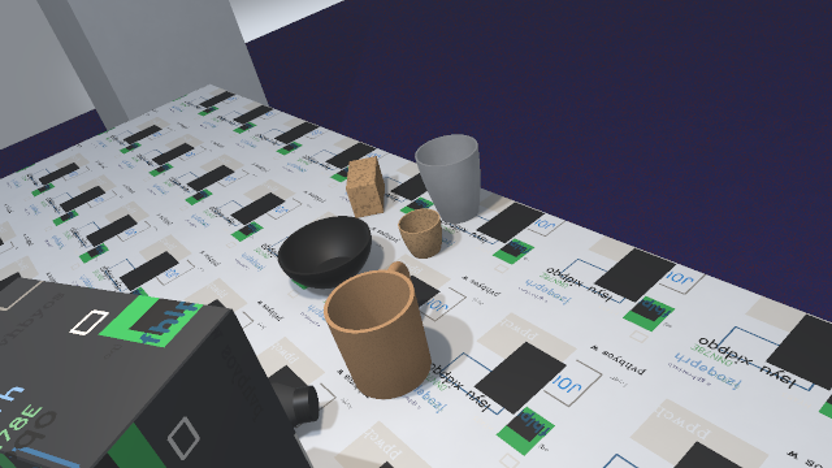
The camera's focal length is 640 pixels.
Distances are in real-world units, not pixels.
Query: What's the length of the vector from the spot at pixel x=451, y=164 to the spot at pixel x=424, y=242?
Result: 9.0 centimetres.
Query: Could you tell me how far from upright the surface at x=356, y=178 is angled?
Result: 89 degrees.
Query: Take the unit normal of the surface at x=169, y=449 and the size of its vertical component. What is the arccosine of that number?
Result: 90 degrees.
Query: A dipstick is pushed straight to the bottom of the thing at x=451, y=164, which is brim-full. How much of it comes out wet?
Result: 8.0 centimetres.
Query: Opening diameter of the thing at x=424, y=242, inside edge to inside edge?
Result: 4.4 centimetres.
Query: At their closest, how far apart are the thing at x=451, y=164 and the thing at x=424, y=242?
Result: 2.1 centimetres.
